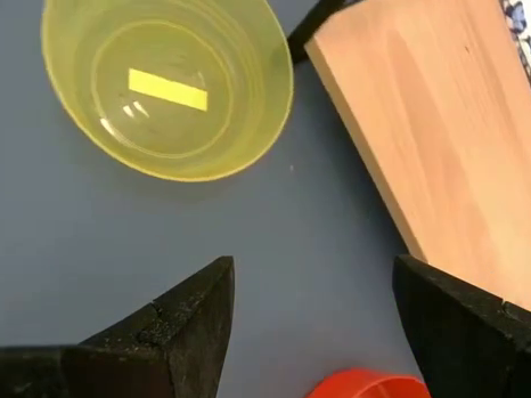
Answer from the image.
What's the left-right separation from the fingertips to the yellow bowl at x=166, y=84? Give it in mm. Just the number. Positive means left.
+79
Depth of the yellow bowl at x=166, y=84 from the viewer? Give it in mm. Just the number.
221
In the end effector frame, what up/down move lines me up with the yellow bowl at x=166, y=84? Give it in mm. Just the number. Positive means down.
-49
